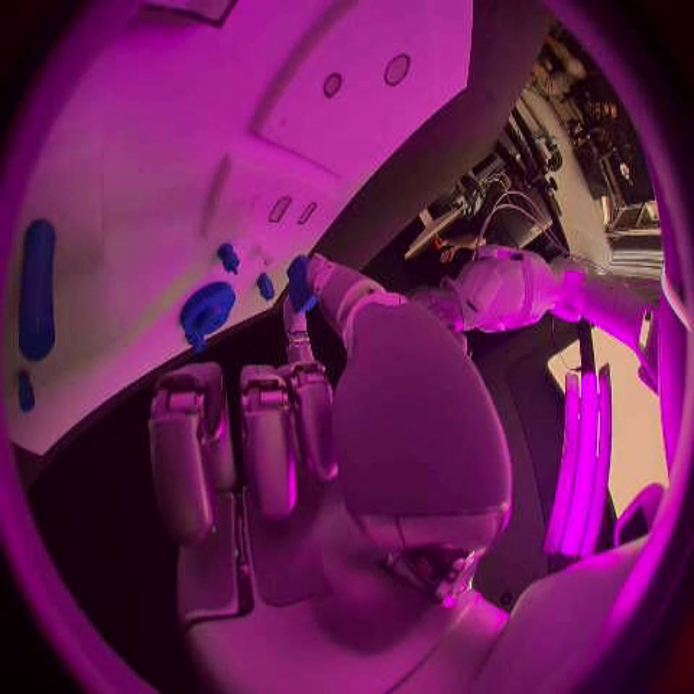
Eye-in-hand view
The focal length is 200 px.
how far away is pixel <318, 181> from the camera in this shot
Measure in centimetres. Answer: 14.3 cm.
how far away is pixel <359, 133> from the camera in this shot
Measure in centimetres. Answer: 11.8 cm.
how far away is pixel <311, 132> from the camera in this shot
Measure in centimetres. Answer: 9.4 cm.
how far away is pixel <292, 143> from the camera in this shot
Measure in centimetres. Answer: 9.4 cm.
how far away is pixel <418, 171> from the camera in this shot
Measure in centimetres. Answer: 24.9 cm.
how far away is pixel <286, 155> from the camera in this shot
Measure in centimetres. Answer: 10.1 cm.
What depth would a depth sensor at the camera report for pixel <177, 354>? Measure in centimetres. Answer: 19.7 cm.
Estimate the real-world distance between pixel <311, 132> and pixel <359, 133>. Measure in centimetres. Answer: 4.8 cm.
